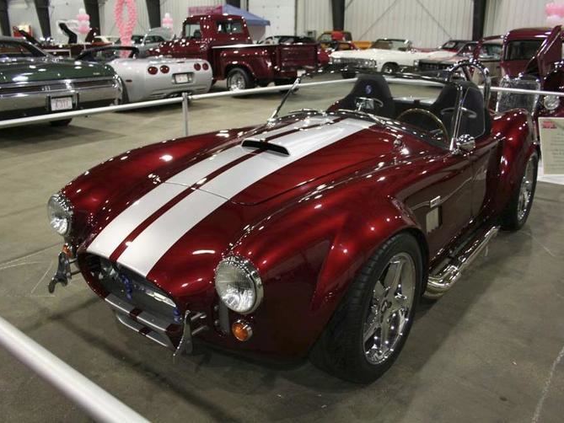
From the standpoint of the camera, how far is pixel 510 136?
3570 mm

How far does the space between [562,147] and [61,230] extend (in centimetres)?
498

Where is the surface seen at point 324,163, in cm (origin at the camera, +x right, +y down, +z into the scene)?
(21, -24, 261)

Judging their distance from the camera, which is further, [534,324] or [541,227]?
[541,227]

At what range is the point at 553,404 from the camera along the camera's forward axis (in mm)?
2164

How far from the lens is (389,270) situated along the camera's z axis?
222 centimetres

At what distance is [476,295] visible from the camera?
306 cm

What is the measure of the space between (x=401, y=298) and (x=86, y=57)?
955cm

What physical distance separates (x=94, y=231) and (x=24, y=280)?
1.25m

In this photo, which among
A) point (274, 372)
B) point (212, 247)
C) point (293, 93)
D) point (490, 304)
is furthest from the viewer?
point (293, 93)

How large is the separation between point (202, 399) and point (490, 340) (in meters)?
1.47

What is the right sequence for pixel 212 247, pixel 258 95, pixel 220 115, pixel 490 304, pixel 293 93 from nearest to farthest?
pixel 212 247 → pixel 490 304 → pixel 293 93 → pixel 220 115 → pixel 258 95

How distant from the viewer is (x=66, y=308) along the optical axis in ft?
9.51

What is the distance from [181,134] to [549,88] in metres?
5.25

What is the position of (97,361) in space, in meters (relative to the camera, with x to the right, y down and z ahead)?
(-0.87, 0.71, 2.44)

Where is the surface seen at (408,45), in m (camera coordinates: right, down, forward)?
(3.97, -5.20, 16.17)

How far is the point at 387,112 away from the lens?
3353 mm

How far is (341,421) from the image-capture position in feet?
6.79

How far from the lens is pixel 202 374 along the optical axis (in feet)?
7.69

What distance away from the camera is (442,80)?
3225 mm

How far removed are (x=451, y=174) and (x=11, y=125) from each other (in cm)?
297

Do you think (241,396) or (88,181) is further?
(88,181)

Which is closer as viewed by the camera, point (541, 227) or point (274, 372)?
point (274, 372)
